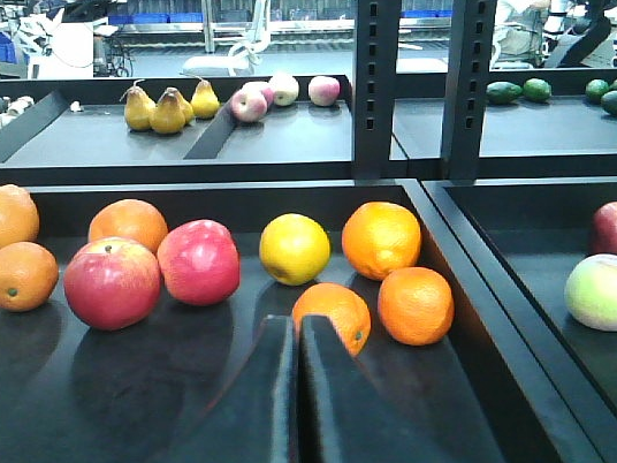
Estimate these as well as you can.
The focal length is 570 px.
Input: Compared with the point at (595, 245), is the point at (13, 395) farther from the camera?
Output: no
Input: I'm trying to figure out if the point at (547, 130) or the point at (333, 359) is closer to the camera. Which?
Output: the point at (333, 359)
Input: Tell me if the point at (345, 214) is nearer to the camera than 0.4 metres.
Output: no
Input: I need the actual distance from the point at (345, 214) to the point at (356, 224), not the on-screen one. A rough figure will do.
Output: 0.14 metres
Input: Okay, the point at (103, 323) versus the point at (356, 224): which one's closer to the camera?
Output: the point at (103, 323)
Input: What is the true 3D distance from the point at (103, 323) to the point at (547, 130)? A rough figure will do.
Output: 1.06 metres
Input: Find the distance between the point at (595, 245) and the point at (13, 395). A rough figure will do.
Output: 0.68 metres
